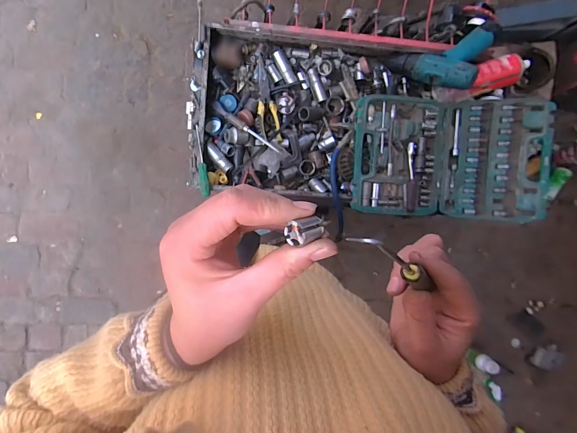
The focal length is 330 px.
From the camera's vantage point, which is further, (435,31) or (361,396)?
(435,31)

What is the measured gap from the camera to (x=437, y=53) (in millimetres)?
706

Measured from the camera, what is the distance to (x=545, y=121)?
694 millimetres

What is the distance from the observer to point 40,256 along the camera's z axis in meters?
1.262

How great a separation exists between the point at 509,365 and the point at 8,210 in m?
2.454

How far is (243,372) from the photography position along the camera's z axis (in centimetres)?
22.5

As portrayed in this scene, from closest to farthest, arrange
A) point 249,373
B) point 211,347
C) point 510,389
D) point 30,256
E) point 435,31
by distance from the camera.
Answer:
point 211,347 < point 249,373 < point 435,31 < point 30,256 < point 510,389

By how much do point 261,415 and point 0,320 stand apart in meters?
1.611

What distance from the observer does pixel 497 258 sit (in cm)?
158.2

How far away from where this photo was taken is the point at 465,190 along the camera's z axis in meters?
0.733

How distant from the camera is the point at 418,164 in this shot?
71.9cm

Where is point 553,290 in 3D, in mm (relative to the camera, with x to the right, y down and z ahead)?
(1275, 363, 1756)

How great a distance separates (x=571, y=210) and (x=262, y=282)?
1960 mm

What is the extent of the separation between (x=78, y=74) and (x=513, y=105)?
1443mm

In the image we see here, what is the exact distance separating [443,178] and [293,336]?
58.9cm

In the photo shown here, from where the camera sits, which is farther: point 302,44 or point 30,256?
point 30,256

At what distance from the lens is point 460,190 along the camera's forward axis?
0.737 meters

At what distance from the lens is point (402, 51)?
71.6 centimetres

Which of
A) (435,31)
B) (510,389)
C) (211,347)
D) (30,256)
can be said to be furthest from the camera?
(510,389)

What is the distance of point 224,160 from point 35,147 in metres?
1.056

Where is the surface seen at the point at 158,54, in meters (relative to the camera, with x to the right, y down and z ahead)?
(-0.532, -0.655, 1.279)

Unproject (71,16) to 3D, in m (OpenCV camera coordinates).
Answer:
(-0.859, -0.789, 1.207)

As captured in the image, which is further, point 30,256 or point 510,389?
point 510,389
